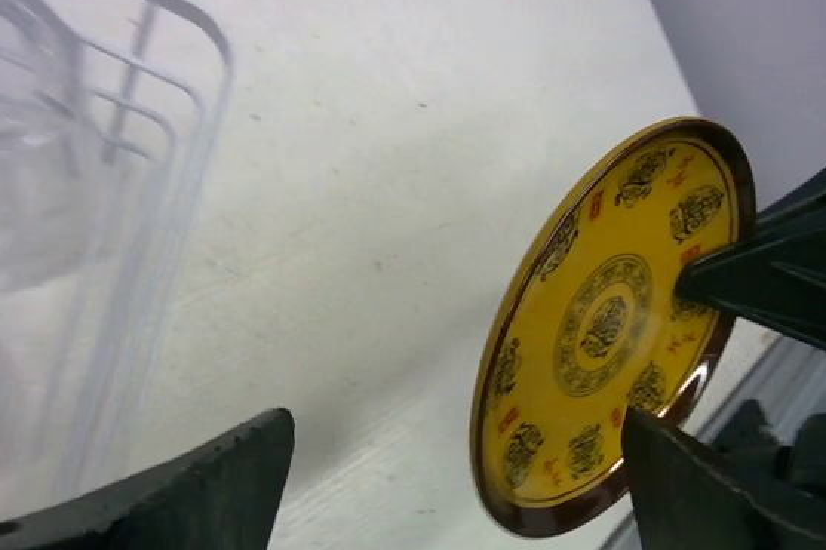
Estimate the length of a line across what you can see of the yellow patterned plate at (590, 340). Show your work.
Physical span ≈ 14.7 cm
Edges: (516, 533), (707, 120)
Apparent span = √((707 − 516)² + (533 − 120)²) = 455 px
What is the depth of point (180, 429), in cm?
29.4
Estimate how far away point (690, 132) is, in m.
0.178
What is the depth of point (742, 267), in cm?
22.4
